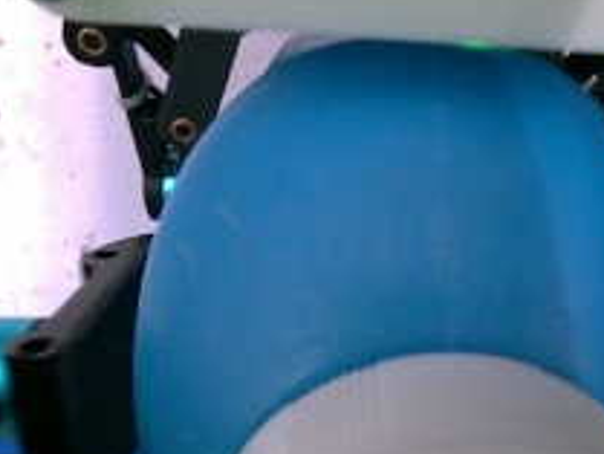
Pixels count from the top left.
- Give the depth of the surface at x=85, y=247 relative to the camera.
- 31.0 centimeters.
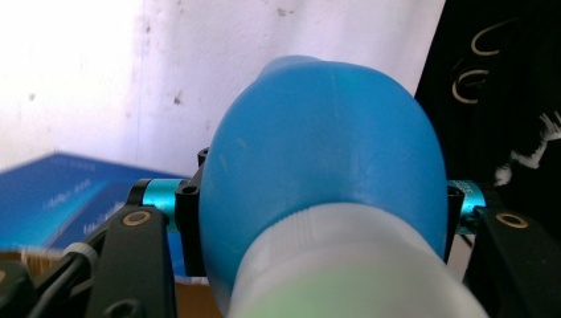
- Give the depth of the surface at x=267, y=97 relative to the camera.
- 8.4 centimeters.
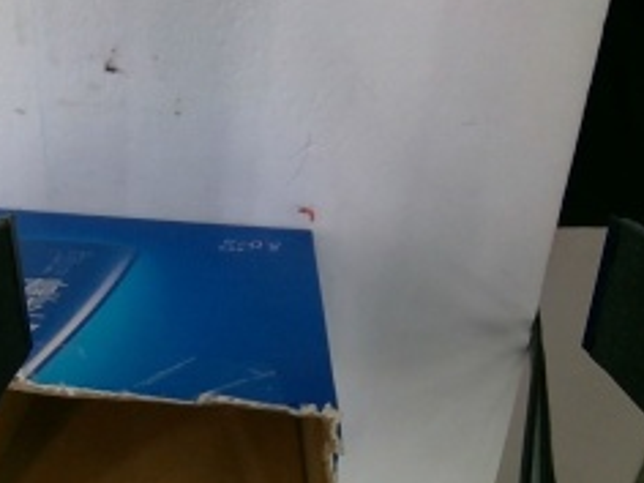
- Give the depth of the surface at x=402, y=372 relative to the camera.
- 39.5 centimeters.
